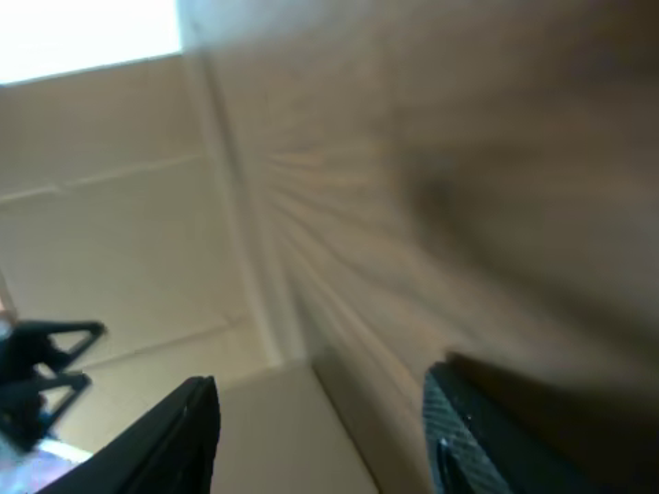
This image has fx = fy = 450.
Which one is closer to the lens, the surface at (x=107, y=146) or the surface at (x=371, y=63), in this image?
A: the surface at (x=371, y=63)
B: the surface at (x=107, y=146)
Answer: A: the surface at (x=371, y=63)
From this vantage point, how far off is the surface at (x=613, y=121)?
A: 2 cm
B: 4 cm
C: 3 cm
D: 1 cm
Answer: B: 4 cm
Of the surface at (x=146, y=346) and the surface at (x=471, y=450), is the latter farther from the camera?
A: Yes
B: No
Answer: B: No
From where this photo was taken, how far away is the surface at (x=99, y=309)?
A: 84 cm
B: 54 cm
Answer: A: 84 cm
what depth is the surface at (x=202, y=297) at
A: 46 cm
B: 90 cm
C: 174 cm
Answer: B: 90 cm
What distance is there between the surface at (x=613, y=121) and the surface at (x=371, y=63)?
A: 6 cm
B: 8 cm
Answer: A: 6 cm
